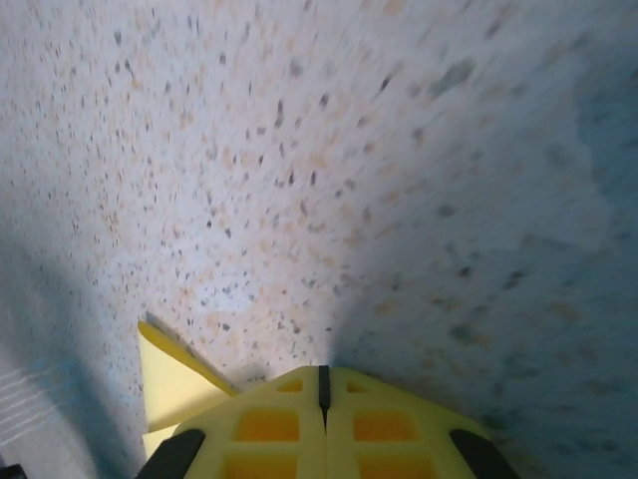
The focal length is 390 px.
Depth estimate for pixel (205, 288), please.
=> 12cm
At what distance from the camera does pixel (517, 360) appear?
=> 7cm
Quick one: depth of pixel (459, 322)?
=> 7cm
